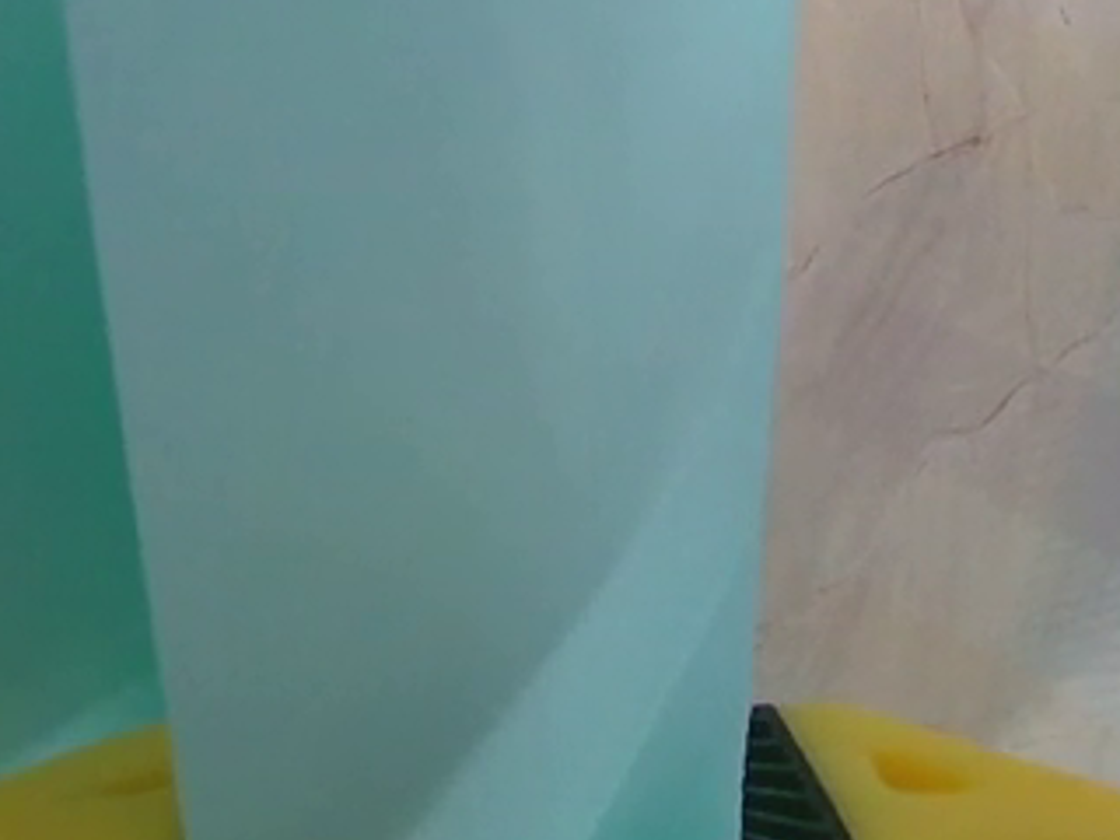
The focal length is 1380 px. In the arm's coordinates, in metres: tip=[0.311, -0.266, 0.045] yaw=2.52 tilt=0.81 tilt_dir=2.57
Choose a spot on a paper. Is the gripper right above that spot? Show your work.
Paper: at (523, 421)
Spot straight below the gripper: (495, 756)
Error right in the image ≈ 0.003 m
Error up in the image ≈ 0.025 m
Image right, in the arm's axes = (cos(yaw), sin(yaw)) = (cos(2.52), sin(2.52)) = (-0.813, 0.582)
Image up, in the arm's axes = (-sin(yaw), cos(yaw)) = (-0.582, -0.813)
Move = error right * image right + error up * image up = 0.003 * (-0.813, 0.582) + 0.025 * (-0.582, -0.813) = (-0.017, -0.019) m
Goal = tip + move = (0.311, -0.266) + (-0.017, -0.019) = (0.294, -0.285) m
Distance to move = sqrt((-0.017)^2 + (-0.019)^2) = 0.025 m
Lined up (within 0.02 m)? 0.025 >= 0.02, so no
